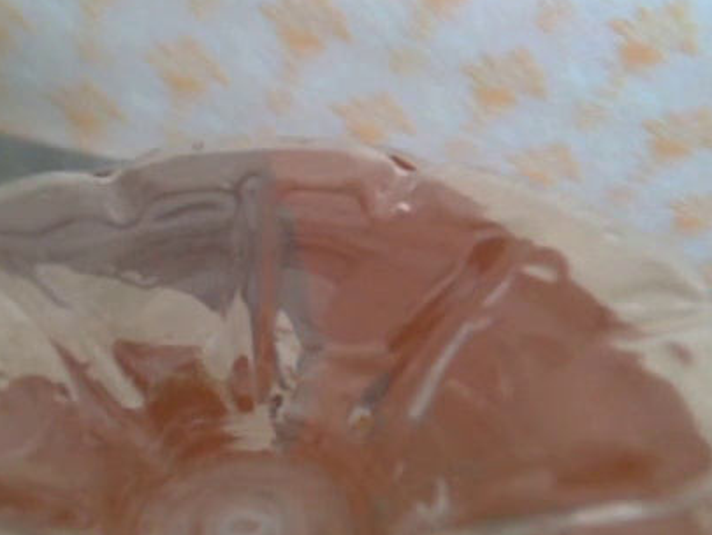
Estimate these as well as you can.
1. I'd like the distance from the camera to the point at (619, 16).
Close to 45.9 cm.
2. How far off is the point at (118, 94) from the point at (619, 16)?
Around 34.6 cm, point to point.
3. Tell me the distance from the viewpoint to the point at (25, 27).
I'd say 46.2 cm.
